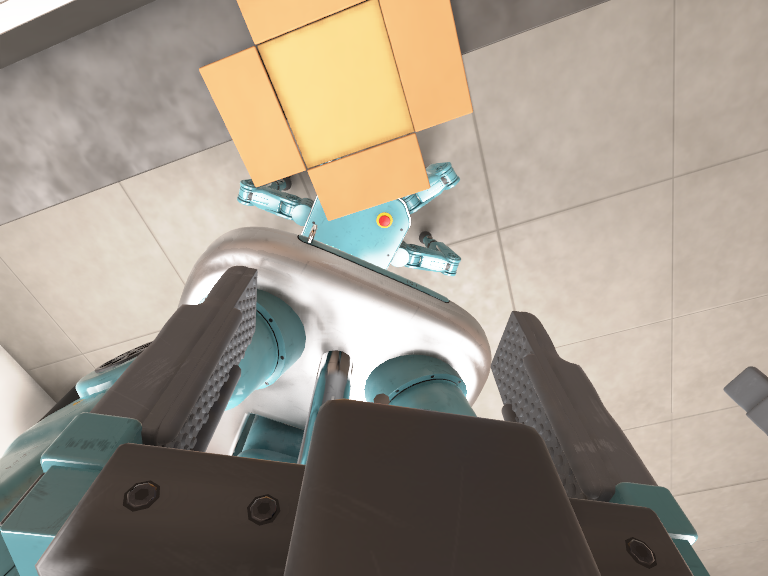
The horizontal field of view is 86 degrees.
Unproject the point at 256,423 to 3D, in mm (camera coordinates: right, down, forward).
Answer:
(-220, 234, 707)

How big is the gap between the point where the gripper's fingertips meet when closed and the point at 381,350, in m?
0.463

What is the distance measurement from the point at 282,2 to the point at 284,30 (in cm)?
2.5

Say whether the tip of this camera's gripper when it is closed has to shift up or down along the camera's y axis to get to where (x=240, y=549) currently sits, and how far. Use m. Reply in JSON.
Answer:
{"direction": "down", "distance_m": 0.023}

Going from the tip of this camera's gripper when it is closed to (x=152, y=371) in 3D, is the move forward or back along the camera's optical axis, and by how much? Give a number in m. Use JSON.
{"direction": "back", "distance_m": 0.064}

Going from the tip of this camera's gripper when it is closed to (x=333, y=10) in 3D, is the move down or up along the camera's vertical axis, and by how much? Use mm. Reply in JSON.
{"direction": "up", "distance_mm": 302}

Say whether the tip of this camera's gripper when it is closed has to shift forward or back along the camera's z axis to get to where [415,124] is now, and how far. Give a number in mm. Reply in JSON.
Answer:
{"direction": "forward", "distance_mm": 321}

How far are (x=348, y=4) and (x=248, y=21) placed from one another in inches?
4.21

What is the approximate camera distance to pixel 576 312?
1.649 meters

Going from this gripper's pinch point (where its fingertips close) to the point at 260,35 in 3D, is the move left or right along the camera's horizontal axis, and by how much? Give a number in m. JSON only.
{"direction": "left", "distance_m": 0.131}

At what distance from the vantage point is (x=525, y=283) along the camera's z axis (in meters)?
1.587

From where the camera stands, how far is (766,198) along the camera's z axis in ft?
4.668

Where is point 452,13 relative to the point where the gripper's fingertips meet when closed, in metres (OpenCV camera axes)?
(0.072, -0.299, 0.270)

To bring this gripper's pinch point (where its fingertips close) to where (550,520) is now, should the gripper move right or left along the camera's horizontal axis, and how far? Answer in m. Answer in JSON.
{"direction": "right", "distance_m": 0.019}

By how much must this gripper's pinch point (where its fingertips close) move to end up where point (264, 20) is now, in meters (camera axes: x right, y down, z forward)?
(-0.125, -0.294, 0.273)

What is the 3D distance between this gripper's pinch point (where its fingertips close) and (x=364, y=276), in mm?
427

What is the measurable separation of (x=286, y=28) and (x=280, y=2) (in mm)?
23

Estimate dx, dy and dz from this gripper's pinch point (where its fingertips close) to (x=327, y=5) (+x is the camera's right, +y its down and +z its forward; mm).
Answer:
(-58, -305, 266)

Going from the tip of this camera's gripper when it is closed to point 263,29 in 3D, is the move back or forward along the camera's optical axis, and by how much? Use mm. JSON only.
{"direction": "forward", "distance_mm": 276}

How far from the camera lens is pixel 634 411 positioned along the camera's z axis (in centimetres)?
190.9
